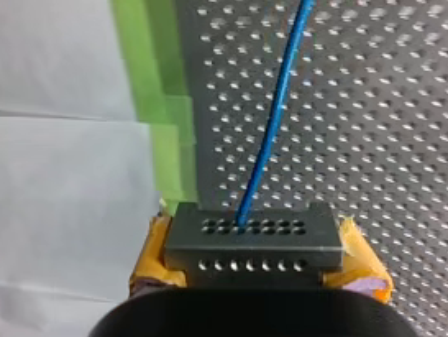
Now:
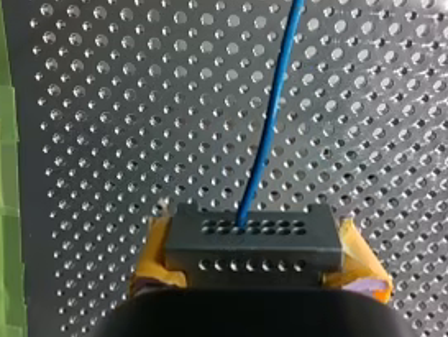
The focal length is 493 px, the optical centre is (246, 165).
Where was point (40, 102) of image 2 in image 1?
[212, 108]
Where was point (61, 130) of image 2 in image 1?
[232, 132]
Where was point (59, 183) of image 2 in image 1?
[230, 177]
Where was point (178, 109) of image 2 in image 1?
[344, 106]
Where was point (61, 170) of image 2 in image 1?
[233, 166]
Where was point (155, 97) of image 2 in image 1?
[321, 96]
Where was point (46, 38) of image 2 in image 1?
[218, 50]
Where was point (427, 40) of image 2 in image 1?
out of view
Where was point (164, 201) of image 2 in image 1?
[329, 189]
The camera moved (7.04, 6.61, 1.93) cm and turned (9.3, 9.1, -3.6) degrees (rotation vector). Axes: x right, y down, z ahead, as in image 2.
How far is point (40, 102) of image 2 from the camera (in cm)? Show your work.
Match in image 1: (212, 108)
Lens distortion: small
Without the rotation = (212, 108) rotated by (-9.3, -9.1, 3.6) degrees = (133, 183)
Disparity in x = 133 - 40 = 93 px
Pixels from centre = 133 - 246 = -113 px
Depth = (focal length * move right - pixels from centre * move ahead) / disparity = (493 * 7.04 - (-113) * 1.93) / 93 = (3470.72 - (-218.09)) / 93 = 3688.81 / 93 = 39.7 cm
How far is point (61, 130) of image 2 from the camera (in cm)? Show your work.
Match in image 1: (232, 132)
Lens distortion: small
Without the rotation = (232, 132) rotated by (-9.3, -9.1, 3.6) degrees = (152, 209)
Disparity in x = 152 - 61 = 91 px
Pixels from centre = 152 - 246 = -94 px
Depth = (focal length * move right - pixels from centre * move ahead) / disparity = (493 * 7.04 - (-94) * 1.93) / 91 = (3470.72 - (-181.42)) / 91 = 3652.14 / 91 = 40.1 cm
